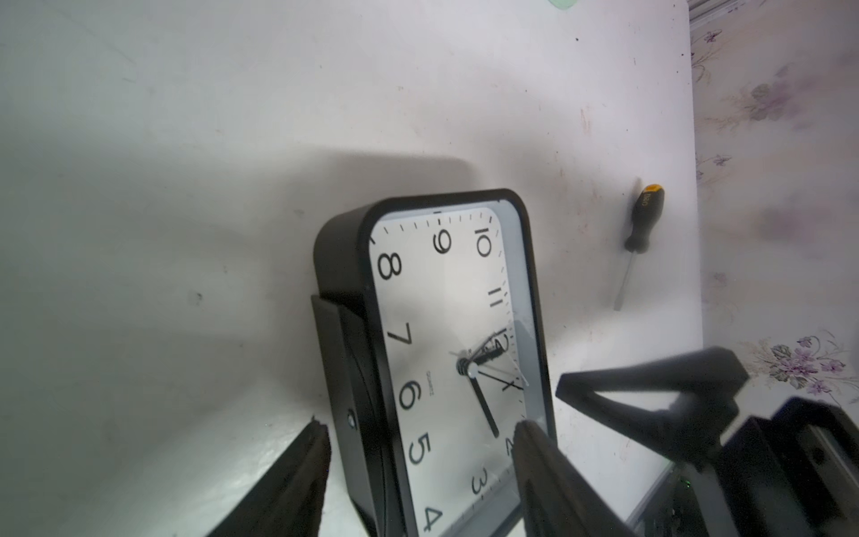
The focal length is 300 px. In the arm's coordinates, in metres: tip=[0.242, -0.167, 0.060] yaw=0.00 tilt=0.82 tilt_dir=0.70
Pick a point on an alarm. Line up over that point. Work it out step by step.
Alarm: at (427, 303)
Going straight down, the gripper lands at: (397, 417)
Offset right in the image ≈ 0.022 m
Offset up in the image ≈ 0.036 m
Image right, in the arm's axes = (cos(yaw), sin(yaw)) = (cos(0.00), sin(0.00)) = (1.000, 0.000)
Image up, in the arm's axes = (-sin(yaw), cos(yaw)) = (0.000, 1.000)
Move = offset right × image right + offset up × image up = 0.022 × (1.000, 0.000) + 0.036 × (0.000, 1.000) = (0.022, 0.036) m
Target = tip + move = (0.242, -0.167) + (0.022, 0.036) = (0.264, -0.131) m
Distance to move = √(0.022² + 0.036²) = 0.042 m
Lined up already (within 0.02 m)? 0.042 ≥ 0.02, so no
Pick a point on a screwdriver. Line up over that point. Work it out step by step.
Screwdriver: at (648, 204)
Going straight down, the gripper lands at: (397, 417)
Offset right in the image ≈ 0.347 m
Offset up in the image ≈ 0.119 m
Image right, in the arm's axes = (cos(yaw), sin(yaw)) = (cos(0.00), sin(0.00)) = (1.000, 0.000)
Image up, in the arm's axes = (-sin(yaw), cos(yaw)) = (0.000, 1.000)
Move = offset right × image right + offset up × image up = 0.347 × (1.000, 0.000) + 0.119 × (0.000, 1.000) = (0.347, 0.119) m
Target = tip + move = (0.242, -0.167) + (0.347, 0.119) = (0.589, -0.048) m
Distance to move = √(0.347² + 0.119²) = 0.367 m
Lined up already (within 0.02 m)? 0.367 ≥ 0.02, so no
